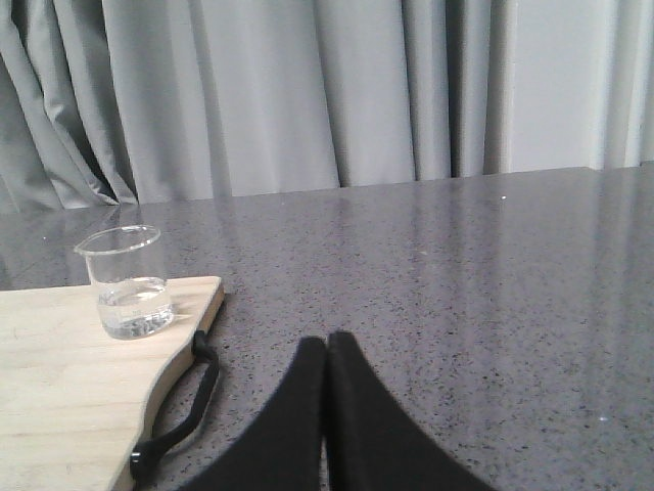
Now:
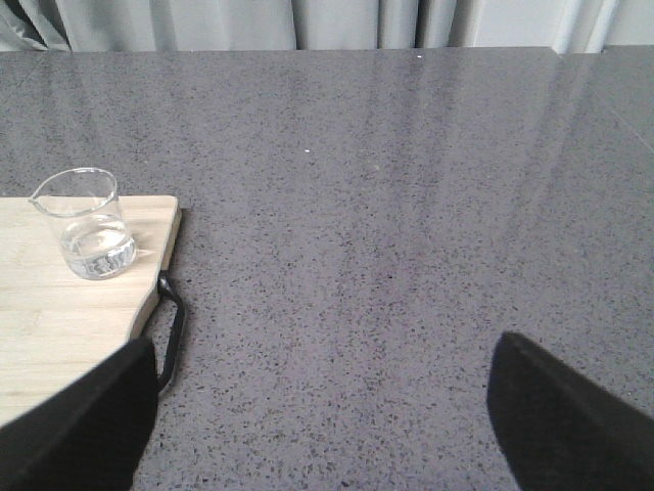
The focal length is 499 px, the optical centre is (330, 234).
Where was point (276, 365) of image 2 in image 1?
hidden
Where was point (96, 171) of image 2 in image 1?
[142, 230]
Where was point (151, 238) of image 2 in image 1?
[191, 306]
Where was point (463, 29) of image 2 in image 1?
[496, 161]
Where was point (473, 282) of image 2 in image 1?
[550, 333]
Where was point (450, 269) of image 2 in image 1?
[520, 323]
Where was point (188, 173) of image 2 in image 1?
[234, 269]
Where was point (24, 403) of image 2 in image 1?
[27, 443]
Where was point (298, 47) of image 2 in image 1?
[341, 185]
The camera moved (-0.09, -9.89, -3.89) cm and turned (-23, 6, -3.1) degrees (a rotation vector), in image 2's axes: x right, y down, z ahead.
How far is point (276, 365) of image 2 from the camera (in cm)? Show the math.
Match in image 1: hidden, so can't triangulate
Depth by eye ~ 31.5 cm
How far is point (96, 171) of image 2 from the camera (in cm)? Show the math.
Match in image 1: (142, 230)
Lens distortion: small
Without the rotation = (142, 230) rotated by (23, -6, 3.1) degrees = (63, -2)
Disparity in y = -2 - 171 = -173 px
Pixels from centre = -2 - 234 = -236 px
Depth = (focal length * move down - pixels from centre * move ahead) / disparity = (499 * (-9.89) - (-236) * (-3.89)) / (-173) = (-4935.11 - 918.04) / (-173) = -5853.15 / (-173) = 33.8 cm
